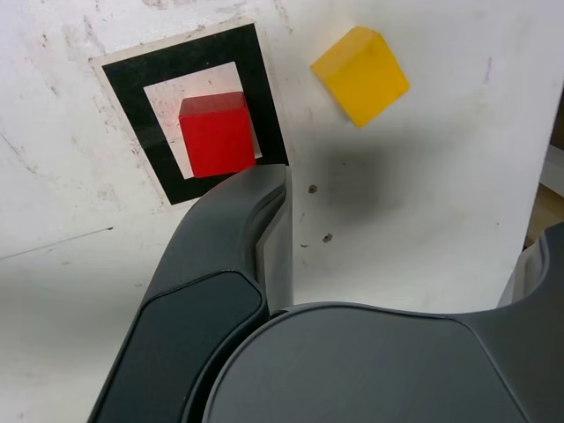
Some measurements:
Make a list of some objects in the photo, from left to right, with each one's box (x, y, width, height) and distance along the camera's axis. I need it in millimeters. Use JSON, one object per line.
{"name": "red cube", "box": [179, 92, 77, 86], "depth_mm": 206}
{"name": "yellow cube", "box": [311, 26, 98, 101], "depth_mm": 204}

